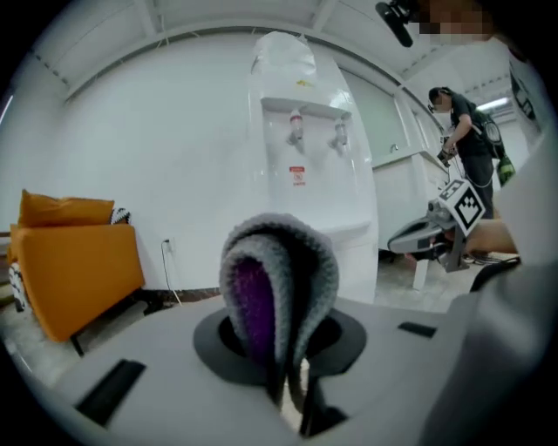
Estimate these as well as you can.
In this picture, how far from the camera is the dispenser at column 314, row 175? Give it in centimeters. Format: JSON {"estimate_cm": 28.2}
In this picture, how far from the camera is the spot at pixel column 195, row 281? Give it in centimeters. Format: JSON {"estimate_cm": 67.2}
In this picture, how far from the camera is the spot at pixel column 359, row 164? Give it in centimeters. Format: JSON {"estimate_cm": 29.4}
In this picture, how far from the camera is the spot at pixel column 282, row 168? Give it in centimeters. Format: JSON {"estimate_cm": 26.4}
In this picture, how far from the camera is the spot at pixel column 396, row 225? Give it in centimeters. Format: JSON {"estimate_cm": 64.1}
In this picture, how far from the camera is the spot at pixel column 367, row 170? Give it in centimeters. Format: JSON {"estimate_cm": 28.6}
